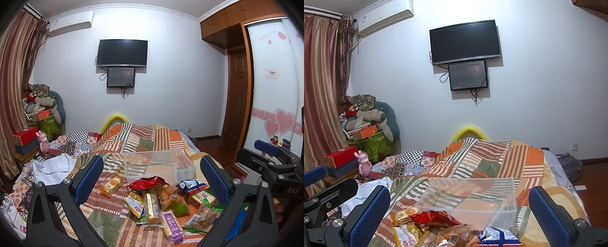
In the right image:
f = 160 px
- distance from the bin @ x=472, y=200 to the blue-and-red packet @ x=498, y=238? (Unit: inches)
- 9.2 inches
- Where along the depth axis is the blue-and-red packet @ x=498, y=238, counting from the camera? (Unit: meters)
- 0.248 meters
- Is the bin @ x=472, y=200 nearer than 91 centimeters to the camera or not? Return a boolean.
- True
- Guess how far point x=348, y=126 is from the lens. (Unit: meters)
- 1.670 meters
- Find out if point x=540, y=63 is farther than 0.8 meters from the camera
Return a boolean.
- True
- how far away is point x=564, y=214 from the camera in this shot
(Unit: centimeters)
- 6.7 centimeters
